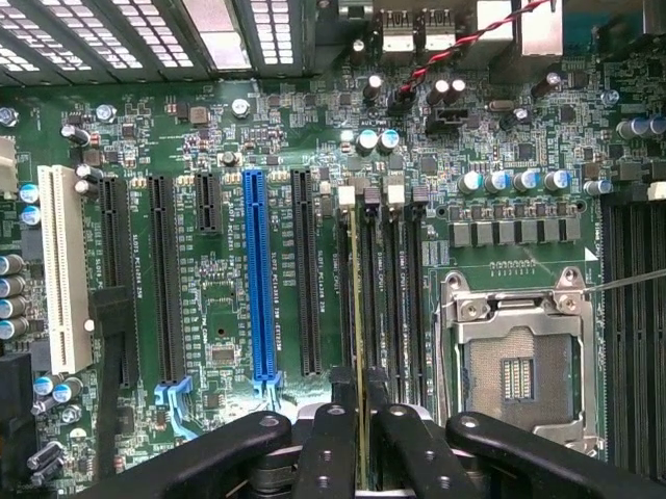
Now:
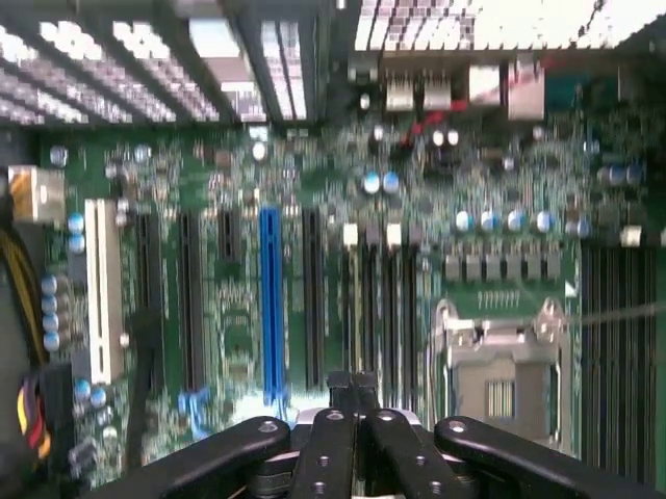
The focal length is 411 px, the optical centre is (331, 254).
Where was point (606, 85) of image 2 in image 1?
[626, 25]
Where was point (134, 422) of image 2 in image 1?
[106, 420]
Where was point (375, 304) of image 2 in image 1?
[376, 275]
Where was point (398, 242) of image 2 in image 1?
[400, 204]
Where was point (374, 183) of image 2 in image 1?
[370, 138]
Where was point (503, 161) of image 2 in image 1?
[514, 112]
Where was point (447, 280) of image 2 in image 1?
[456, 247]
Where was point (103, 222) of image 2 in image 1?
[61, 191]
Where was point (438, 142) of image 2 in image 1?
[442, 89]
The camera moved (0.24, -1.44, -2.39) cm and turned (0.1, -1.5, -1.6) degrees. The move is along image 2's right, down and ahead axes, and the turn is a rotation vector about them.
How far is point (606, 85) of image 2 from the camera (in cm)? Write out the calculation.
Same point in image 1: (626, 25)
Lens distortion: small
With the camera's turn undone = (626, 25) rotated by (-0.1, 1.5, 1.6) degrees = (649, 30)
Parallax in y = 30 - 85 = -55 px
Pixels from centre = 30 - 254 = -224 px
Depth = (focal length * move down - pixels from centre * move ahead) / parallax = (411 * (-1.44) - (-224) * (-2.39)) / (-55) = (-591.84 - 535.36) / (-55) = -1127.2 / (-55) = 20.5 cm
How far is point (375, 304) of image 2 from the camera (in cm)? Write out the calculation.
Same point in image 1: (376, 275)
Lens distortion: small
With the camera's turn undone = (376, 275) rotated by (-0.1, 1.5, 1.6) degrees = (386, 277)
Parallax in y = 277 - 304 = -27 px
Pixels from centre = 277 - 254 = 23 px
Depth = (focal length * move down - pixels from centre * move ahead) / parallax = (411 * (-1.44) - 23 * (-2.39)) / (-27) = (-591.84 - (-54.97)) / (-27) = -536.87 / (-27) = 19.9 cm
